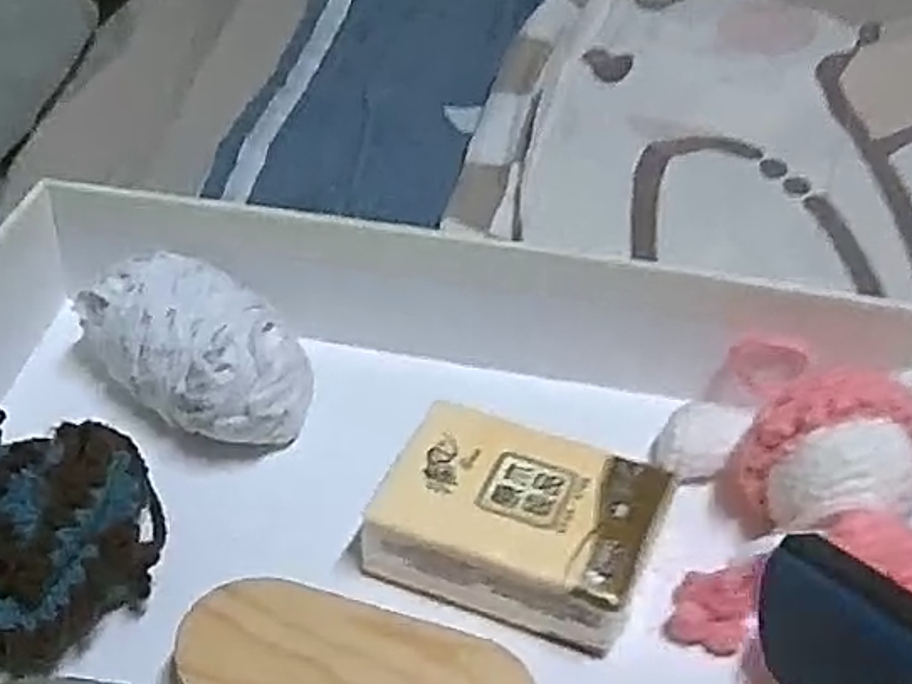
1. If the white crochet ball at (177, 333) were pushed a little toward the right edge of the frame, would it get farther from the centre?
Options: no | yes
no
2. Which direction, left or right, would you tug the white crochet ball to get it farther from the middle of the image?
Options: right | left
left
